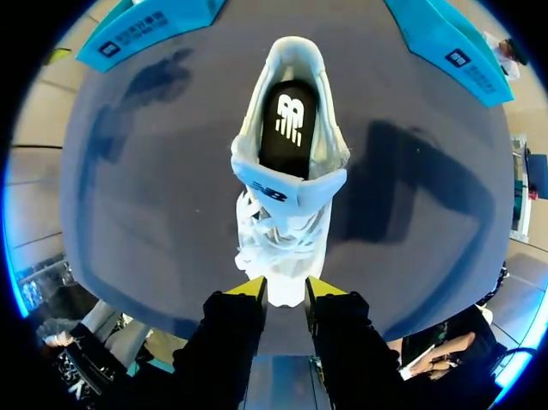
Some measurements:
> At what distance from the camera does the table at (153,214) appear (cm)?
24.6cm
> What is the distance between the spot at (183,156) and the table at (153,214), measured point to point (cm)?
10.6cm
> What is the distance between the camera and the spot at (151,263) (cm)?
25.6cm
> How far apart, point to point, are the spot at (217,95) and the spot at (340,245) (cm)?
28.2cm
